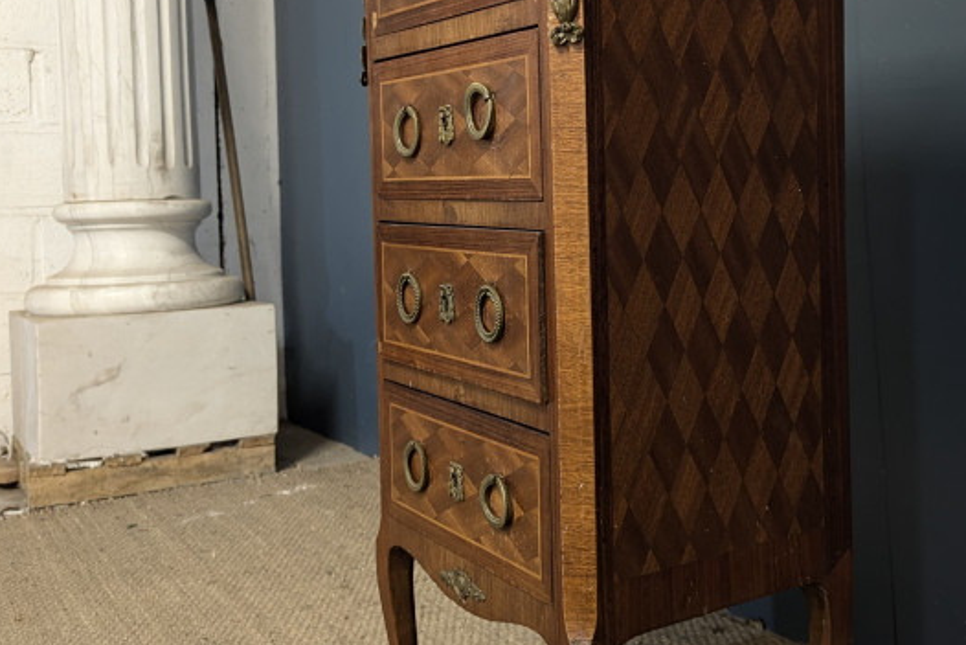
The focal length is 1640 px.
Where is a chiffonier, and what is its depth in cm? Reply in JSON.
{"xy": [610, 217], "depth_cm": 147.2}
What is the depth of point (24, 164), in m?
3.339
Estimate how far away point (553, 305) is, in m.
1.476
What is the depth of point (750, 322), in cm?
155.6
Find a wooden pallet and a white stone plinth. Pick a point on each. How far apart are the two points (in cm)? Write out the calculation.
Wooden pallet: pixel (142, 471), depth ≈ 288.2 cm
White stone plinth: pixel (142, 381), depth ≈ 288.7 cm
Gap across the image ≈ 15.7 cm
Depth gap = 288.7 - 288.2 = 0.5 cm
Total distance = sqrt(gap across the image^2 + depth gap^2) = sqrt(15.7^2 + 0.5^2) = 15.7 cm
